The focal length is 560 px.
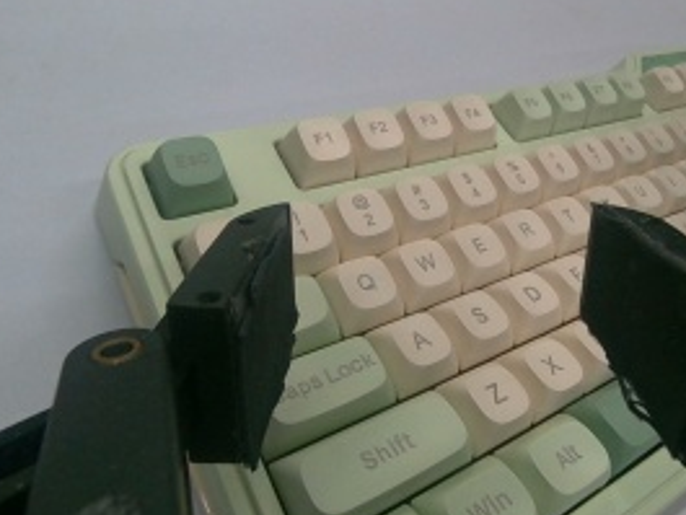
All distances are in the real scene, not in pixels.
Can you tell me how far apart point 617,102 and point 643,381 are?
167 millimetres

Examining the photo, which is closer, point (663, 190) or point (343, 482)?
point (343, 482)

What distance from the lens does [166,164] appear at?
14.0 cm

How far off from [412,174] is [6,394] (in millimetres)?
120

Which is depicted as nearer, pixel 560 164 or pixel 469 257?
pixel 469 257

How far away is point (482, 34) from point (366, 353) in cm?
24.2

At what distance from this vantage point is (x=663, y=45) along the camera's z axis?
0.351 metres

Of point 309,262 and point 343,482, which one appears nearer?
point 343,482

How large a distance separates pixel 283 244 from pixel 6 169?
0.131 meters

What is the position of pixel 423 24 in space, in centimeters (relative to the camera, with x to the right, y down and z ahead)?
(4.4, -12.6, 29.7)

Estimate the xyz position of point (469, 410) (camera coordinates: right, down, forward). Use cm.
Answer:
(2.9, 3.4, 12.5)

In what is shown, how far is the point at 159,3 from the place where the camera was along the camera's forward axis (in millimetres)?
256

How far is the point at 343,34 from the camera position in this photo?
0.273 meters

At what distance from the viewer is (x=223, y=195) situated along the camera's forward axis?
0.148 meters

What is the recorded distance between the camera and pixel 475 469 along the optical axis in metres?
0.119

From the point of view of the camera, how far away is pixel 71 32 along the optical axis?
23.1 cm

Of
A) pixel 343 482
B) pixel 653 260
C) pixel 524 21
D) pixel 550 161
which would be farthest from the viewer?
pixel 524 21

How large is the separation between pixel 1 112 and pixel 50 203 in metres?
0.046

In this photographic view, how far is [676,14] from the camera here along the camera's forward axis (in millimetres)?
391

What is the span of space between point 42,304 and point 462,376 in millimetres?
111

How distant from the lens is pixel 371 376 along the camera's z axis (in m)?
0.123

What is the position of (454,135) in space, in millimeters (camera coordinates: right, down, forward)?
(36, -39, 178)

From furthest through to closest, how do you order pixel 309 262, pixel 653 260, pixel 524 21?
pixel 524 21 → pixel 309 262 → pixel 653 260
